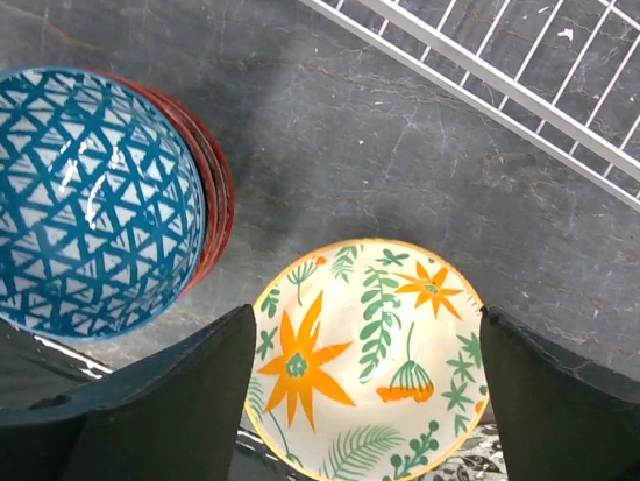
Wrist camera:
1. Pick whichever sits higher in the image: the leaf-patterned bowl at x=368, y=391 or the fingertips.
the fingertips
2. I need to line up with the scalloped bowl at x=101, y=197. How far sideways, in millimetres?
140 mm left
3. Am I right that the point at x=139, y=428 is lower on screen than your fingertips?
yes
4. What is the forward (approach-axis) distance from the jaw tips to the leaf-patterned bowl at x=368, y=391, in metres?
~0.029 m
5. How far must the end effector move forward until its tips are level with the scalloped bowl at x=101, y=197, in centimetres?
~9.9 cm
